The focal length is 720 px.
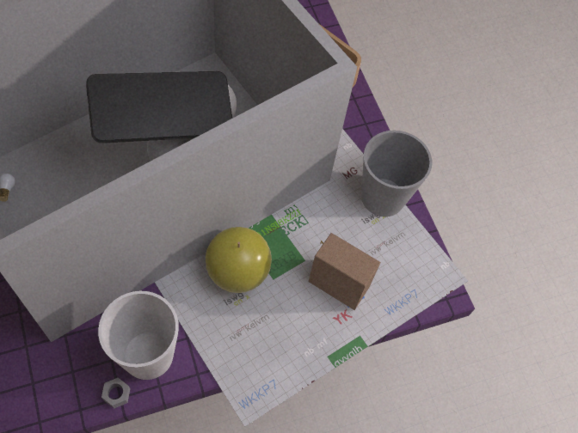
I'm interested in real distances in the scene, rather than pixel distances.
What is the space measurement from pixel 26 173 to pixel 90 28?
0.199 metres

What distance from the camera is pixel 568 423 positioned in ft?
4.630

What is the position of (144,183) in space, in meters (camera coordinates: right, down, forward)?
(-0.129, -0.029, 0.635)

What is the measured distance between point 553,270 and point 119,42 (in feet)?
3.601

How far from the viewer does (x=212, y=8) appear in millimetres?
902

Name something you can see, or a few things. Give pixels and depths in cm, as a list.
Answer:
- box (343,271): 76.3 cm
- phone (156,105): 74.7 cm
- cup (393,167): 88.1 cm
- nut (113,385): 75.6 cm

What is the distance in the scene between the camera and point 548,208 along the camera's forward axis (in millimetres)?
1634

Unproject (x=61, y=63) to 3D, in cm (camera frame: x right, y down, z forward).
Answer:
(-26.0, -17.6, 81.6)

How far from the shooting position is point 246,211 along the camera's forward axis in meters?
0.820

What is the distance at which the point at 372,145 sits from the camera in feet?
2.731

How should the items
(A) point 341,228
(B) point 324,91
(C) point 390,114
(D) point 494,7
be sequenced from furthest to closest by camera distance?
(D) point 494,7 > (C) point 390,114 > (A) point 341,228 > (B) point 324,91

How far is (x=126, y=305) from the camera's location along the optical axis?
0.730 m

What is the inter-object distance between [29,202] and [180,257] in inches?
7.98

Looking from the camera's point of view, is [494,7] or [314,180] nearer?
[314,180]

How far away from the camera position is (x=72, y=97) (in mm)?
874

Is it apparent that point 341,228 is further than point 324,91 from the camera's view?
Yes

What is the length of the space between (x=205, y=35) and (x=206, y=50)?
0.095 ft

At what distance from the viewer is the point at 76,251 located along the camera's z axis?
65.7 cm
